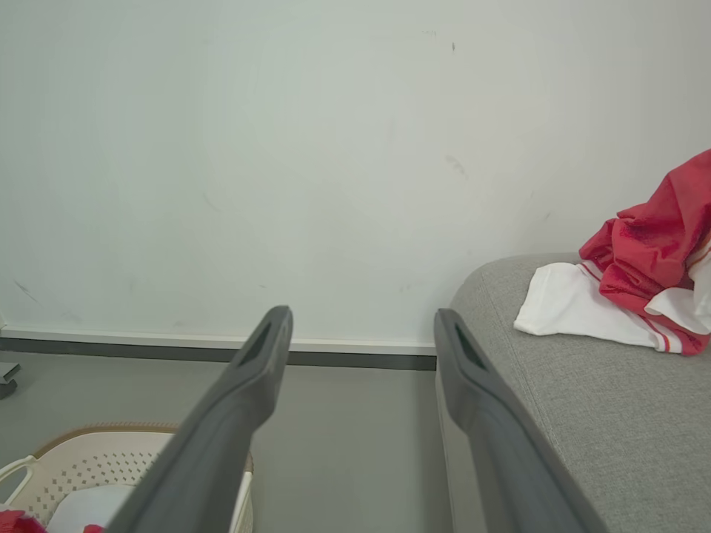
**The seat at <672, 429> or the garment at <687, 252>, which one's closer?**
seat

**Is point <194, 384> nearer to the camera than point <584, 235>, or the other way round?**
point <584, 235>

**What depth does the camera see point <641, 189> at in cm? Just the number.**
56.4

